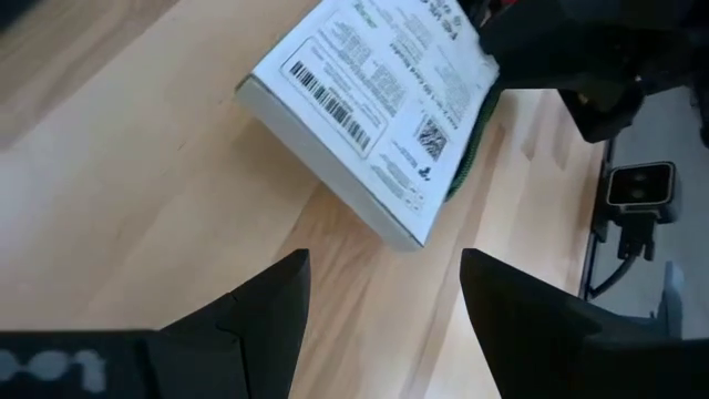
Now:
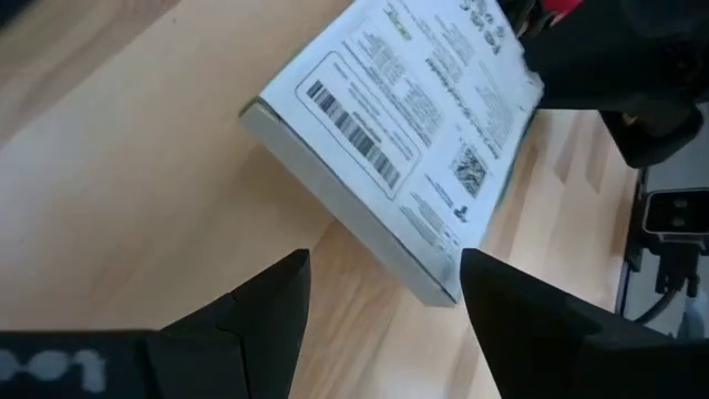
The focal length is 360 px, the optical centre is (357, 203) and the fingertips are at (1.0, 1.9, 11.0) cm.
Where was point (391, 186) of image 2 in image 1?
[363, 148]
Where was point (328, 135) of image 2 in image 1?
[309, 106]
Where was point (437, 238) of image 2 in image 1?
[405, 193]
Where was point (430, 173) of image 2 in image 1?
[396, 138]
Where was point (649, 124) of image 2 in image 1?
[596, 101]
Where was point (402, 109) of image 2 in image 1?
[370, 85]
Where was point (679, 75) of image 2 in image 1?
[617, 56]
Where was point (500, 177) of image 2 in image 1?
[459, 145]
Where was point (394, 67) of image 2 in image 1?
[363, 50]
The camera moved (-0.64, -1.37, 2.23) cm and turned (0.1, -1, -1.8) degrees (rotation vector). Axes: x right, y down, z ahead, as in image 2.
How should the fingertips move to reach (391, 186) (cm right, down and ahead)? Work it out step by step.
Match in image 1: (363, 148)
Lens distortion: small
Without the rotation = (363, 148) rotated by (-0.1, 1, 1.8) degrees = (371, 149)
Disparity in y = 149 - 186 = -37 px
Pixels from centre = 149 - 203 = -54 px
Depth = (focal length * move down - pixels from centre * move ahead) / disparity = (360 * (-1.37) - (-54) * 2.23) / (-37) = (-493.2 - (-120.42)) / (-37) = -372.78 / (-37) = 10.1 cm
Right of the camera = (x - centre x) * depth / focal length = (391 - 357) * 10.1 / 360 = 1.0 cm
Down from the camera = (y - centre y) * depth / focal length = (186 - 203) * 10.1 / 360 = -0.5 cm
Offset = (right, down, depth) - fingertips = (1.0, -0.5, 10.1) - (1.0, 1.9, 11.0) = (0.0, -2.4, -0.9) cm
Between the fingers? no
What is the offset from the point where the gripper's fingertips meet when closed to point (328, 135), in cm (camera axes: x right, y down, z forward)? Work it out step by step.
Match in image 1: (309, 106)
Lens distortion: small
Without the rotation = (309, 106) rotated by (-0.1, 1, 1.8) degrees = (318, 106)
Disparity in y = 106 - 135 = -29 px
Pixels from centre = 106 - 203 = -97 px
Depth = (focal length * move down - pixels from centre * move ahead) / disparity = (360 * (-1.37) - (-97) * 2.23) / (-29) = (-493.2 - (-216.31)) / (-29) = -276.89 / (-29) = 9.5 cm
Right of the camera = (x - centre x) * depth / focal length = (328 - 357) * 9.5 / 360 = -0.8 cm
Down from the camera = (y - centre y) * depth / focal length = (135 - 203) * 9.5 / 360 = -1.8 cm
Offset = (right, down, depth) - fingertips = (-0.8, -1.8, 9.5) - (1.0, 1.9, 11.0) = (-1.8, -3.7, -1.5) cm
Between the fingers? no
